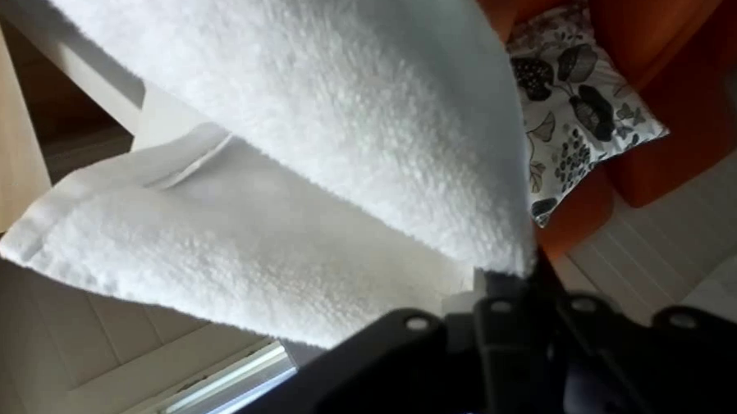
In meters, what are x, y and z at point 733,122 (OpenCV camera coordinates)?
(1.037, -0.241, 1.658)

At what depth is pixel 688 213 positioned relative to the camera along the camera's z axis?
1747 millimetres

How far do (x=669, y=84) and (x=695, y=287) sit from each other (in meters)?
0.58

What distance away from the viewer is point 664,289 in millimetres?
1639

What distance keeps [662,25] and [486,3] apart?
0.60m

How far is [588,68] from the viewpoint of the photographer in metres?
1.25

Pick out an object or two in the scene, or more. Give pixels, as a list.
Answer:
- fluffy white terry-cloth towel (267, 57)

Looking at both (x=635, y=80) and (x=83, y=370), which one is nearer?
(x=83, y=370)

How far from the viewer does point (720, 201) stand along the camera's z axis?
177.8cm

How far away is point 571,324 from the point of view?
0.12 meters

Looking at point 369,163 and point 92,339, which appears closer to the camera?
point 369,163

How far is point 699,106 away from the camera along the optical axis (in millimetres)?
1596

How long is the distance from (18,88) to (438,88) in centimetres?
39.1

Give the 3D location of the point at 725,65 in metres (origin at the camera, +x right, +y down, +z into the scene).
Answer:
(1.082, -0.428, 1.766)

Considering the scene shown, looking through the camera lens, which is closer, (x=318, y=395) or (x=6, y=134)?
(x=318, y=395)

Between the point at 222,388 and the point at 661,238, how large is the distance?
4.152ft

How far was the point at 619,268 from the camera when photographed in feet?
5.39

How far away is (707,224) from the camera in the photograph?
5.710 feet
